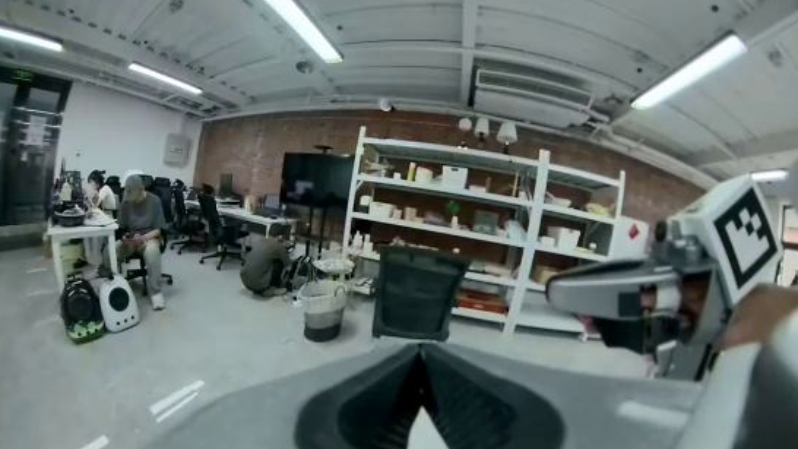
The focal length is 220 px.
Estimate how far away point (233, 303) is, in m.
1.776
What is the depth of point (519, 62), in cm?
176.7
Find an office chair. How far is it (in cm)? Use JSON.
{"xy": [418, 293], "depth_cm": 120.9}
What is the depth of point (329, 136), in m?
2.999
